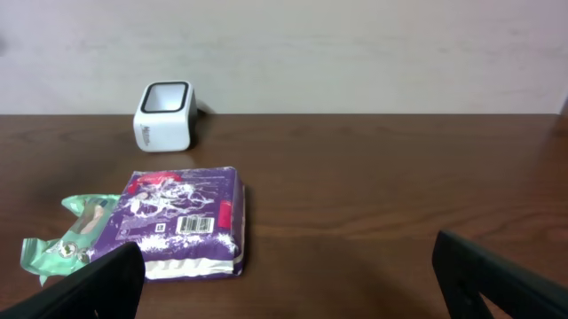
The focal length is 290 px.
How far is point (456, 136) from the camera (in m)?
0.507
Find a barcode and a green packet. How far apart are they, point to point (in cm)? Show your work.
Barcode: pixel (192, 225), depth ≈ 25.4 cm
Green packet: pixel (54, 257), depth ≈ 24.7 cm
Offset across the image ≈ 12.1 cm
Depth offset = 25.4 - 24.7 = 0.7 cm
Distance = √(offset across the image² + depth offset²) = √(12.1² + 0.7²) = 12.1 cm
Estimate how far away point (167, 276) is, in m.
0.256
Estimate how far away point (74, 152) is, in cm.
48.5
